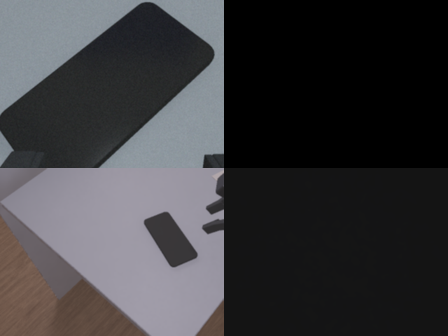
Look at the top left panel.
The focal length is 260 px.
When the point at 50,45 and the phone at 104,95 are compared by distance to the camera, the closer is the phone at 104,95.
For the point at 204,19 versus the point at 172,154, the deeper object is the point at 204,19.
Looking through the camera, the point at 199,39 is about 20.7 cm away.
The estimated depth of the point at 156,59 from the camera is 20.2 cm.
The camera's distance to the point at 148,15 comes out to 21.9 cm.
